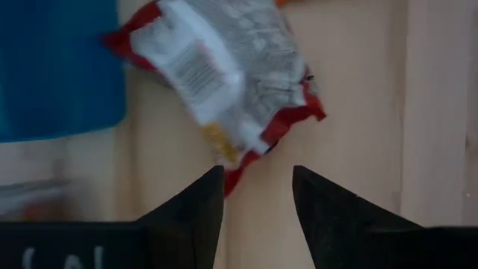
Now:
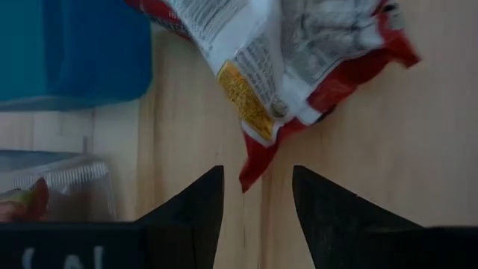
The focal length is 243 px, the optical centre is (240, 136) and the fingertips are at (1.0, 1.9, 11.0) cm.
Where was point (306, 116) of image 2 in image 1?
[259, 148]
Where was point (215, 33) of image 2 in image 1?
[203, 99]
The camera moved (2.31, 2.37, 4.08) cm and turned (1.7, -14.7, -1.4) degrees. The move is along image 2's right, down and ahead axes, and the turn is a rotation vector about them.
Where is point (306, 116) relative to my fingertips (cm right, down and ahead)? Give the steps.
Match in image 1: (259, 148)
Lens distortion: small
With the camera's turn undone = (259, 148) rotated by (-1.7, 14.7, 1.4) degrees = (324, 157)
Parallax in y = 157 - 116 = 41 px
Pixels from centre = 157 - 136 = 21 px
Depth = (focal length × move down - pixels from centre × move ahead) / parallax = (243 × 2.37 - 21 × 4.08) / 41 = (575.91 - 85.68) / 41 = 490.23 / 41 = 12.0 cm
Right of the camera = (x - centre x) × depth / focal length = (306 - 240) × 12.0 / 243 = 3.3 cm
Down from the camera = (y - centre y) × depth / focal length = (116 - 136) × 12.0 / 243 = -1.0 cm
From the fingertips = (right, down, depth) - fingertips = (3.3, -1.0, 12.0) - (1.0, 1.9, 11.0) = (2.3, -2.9, 1.0) cm
Between the fingers? no
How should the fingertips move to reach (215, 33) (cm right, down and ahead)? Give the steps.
Match in image 1: (203, 99)
Lens distortion: small
With the camera's turn undone = (203, 99) rotated by (-1.7, 14.7, 1.4) degrees = (267, 106)
Parallax in y = 106 - 33 = 73 px
Pixels from centre = 106 - 136 = -30 px
Depth = (focal length × move down - pixels from centre × move ahead) / parallax = (243 × 2.37 - (-30) × 4.08) / 73 = (575.91 - (-122.4)) / 73 = 698.31 / 73 = 9.6 cm
Right of the camera = (x - centre x) × depth / focal length = (215 - 240) × 9.6 / 243 = -1.0 cm
Down from the camera = (y - centre y) × depth / focal length = (33 - 136) × 9.6 / 243 = -4.1 cm
From the fingertips = (right, down, depth) - fingertips = (-1.0, -4.1, 9.6) - (1.0, 1.9, 11.0) = (-2.0, -6.0, -1.4) cm
Between the fingers? no
